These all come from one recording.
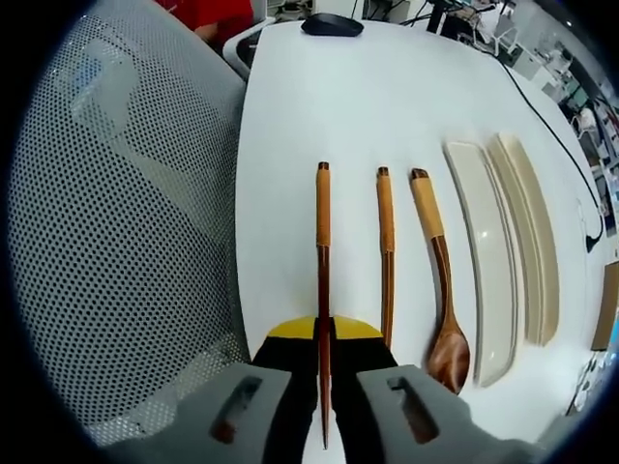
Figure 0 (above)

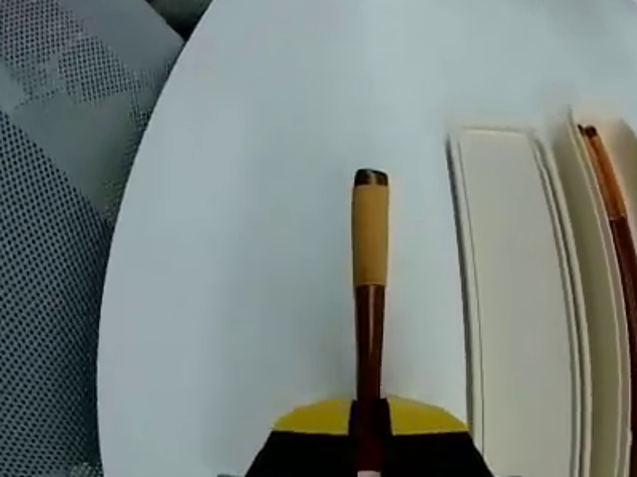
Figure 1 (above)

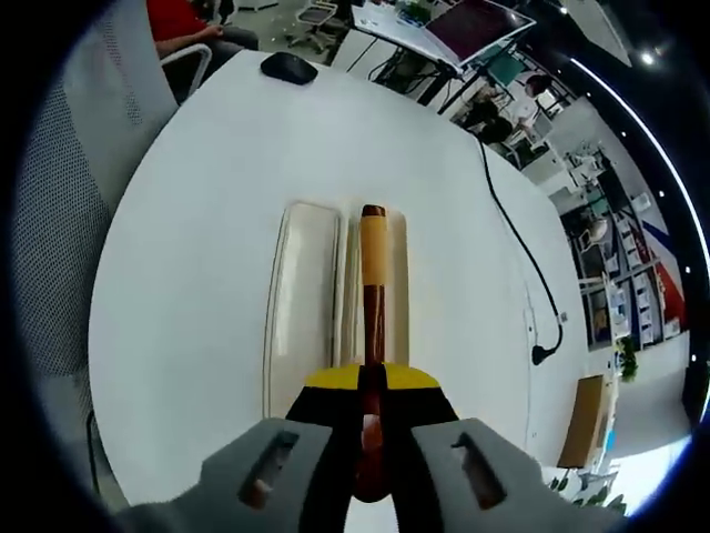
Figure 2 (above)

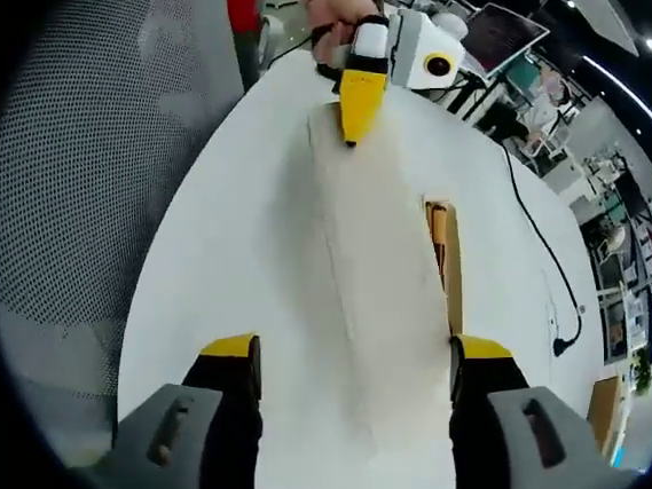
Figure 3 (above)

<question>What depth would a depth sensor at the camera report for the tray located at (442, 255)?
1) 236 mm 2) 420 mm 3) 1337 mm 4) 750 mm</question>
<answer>1</answer>
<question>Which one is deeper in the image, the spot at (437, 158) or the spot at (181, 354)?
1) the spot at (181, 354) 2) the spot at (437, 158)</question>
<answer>2</answer>
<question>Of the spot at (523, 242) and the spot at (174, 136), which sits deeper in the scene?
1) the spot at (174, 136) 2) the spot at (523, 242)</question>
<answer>2</answer>
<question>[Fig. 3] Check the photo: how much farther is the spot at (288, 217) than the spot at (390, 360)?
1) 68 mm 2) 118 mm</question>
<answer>2</answer>
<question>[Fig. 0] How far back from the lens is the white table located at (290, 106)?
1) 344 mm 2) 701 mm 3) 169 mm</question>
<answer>3</answer>
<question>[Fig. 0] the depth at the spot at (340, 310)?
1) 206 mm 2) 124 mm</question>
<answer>2</answer>
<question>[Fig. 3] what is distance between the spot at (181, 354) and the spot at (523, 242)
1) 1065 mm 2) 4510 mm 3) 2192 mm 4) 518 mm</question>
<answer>4</answer>
